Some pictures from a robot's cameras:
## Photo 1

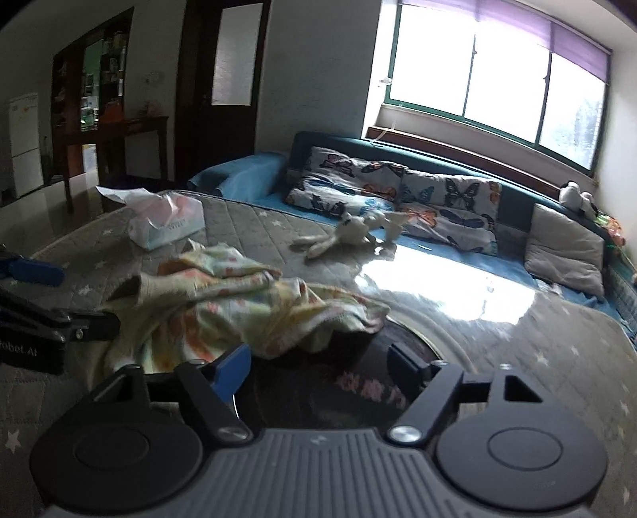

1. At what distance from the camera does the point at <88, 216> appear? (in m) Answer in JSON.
{"result_m": 2.04}
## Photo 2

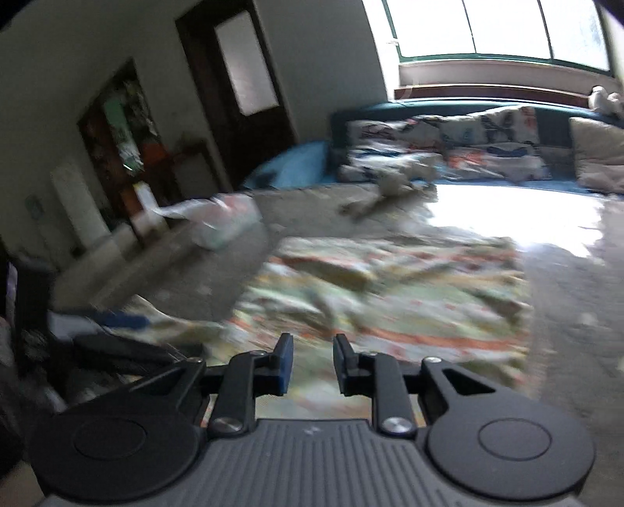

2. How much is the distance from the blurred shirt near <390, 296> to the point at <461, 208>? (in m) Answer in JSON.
{"result_m": 0.23}
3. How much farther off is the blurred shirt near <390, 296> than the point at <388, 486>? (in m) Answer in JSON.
{"result_m": 0.26}
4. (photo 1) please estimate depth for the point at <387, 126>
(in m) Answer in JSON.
{"result_m": 2.10}
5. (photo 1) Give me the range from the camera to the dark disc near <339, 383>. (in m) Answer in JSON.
{"result_m": 0.27}
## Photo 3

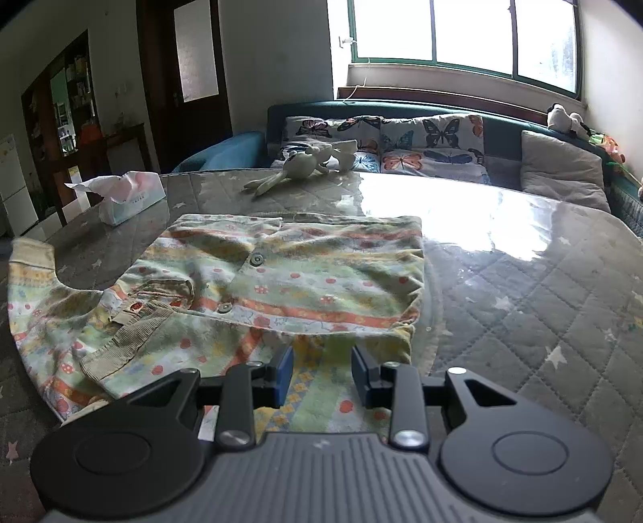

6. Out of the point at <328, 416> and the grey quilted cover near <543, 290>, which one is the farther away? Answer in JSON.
{"result": "grey quilted cover near <543, 290>"}
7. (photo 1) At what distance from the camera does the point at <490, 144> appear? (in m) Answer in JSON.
{"result_m": 1.89}
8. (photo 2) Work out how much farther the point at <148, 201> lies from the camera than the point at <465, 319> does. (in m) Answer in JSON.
{"result_m": 3.58}
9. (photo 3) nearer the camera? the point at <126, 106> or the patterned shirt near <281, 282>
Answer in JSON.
{"result": "patterned shirt near <281, 282>"}
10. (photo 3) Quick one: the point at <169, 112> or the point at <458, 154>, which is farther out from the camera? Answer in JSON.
{"result": "point at <169, 112>"}
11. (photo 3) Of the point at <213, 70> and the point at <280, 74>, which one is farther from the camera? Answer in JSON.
{"result": "point at <213, 70>"}
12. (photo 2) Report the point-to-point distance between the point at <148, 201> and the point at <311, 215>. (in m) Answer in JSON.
{"result_m": 4.24}
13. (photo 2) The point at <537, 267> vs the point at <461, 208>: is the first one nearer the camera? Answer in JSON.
{"result": true}
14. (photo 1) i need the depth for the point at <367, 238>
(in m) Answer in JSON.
{"result_m": 0.52}
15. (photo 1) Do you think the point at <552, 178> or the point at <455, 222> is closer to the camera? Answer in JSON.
{"result": "point at <455, 222>"}
